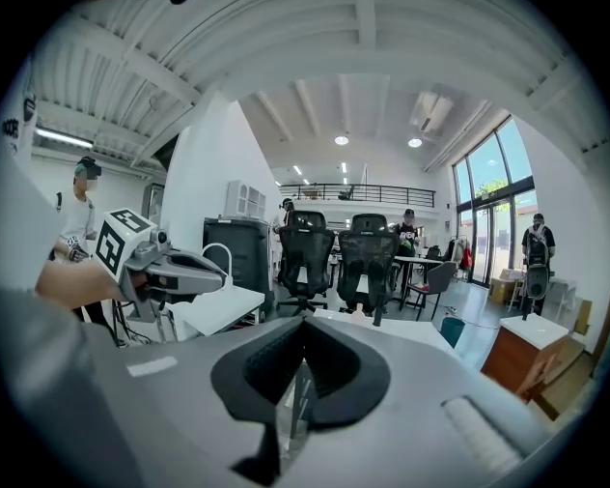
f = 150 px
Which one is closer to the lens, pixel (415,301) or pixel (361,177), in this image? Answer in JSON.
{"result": "pixel (415,301)"}
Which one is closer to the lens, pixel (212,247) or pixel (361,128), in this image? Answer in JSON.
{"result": "pixel (212,247)"}
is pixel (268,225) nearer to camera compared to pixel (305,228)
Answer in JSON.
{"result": false}
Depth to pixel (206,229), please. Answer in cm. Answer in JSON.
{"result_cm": 122}
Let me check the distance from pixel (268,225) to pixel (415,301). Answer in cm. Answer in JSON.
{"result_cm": 258}
